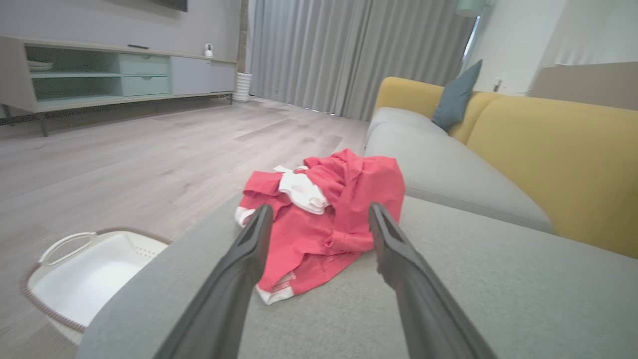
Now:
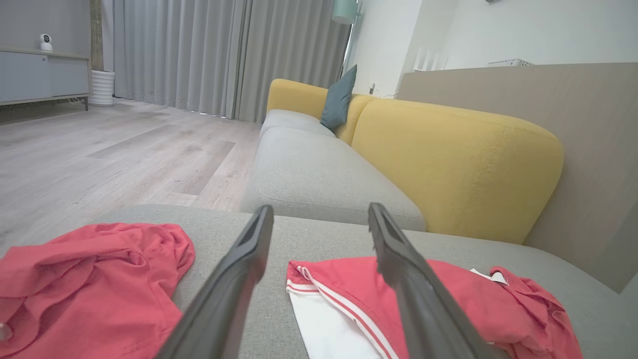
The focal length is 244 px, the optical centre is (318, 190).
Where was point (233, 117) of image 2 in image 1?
[341, 115]
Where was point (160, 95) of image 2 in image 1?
[283, 94]
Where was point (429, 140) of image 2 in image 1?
[569, 141]
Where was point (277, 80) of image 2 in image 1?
[389, 78]
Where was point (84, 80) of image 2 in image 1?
[232, 80]
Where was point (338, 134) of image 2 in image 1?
[451, 133]
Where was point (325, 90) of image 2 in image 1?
[440, 88]
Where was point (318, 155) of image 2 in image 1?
[432, 150]
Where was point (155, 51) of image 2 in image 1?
[283, 55]
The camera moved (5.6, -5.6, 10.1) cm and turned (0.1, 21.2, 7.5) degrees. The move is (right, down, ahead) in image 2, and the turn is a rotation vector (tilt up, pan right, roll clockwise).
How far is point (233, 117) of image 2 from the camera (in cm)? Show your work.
Same point in image 1: (341, 115)
Lens distortion: small
Corrected for the turn = (341, 115) rotated by (-0.1, -21.2, -7.5) degrees = (238, 116)
Shift in x = 238 - 233 = 5 px, too small to triangulate
Depth by eye ≈ 351.9 cm
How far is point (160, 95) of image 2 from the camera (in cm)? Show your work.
Same point in image 1: (283, 94)
Lens distortion: small
Corrected for the turn = (283, 94) rotated by (-0.1, -21.2, -7.5) degrees = (166, 93)
Shift in x = 166 - 160 = 6 px, too small to triangulate
Depth by eye ≈ 330.2 cm
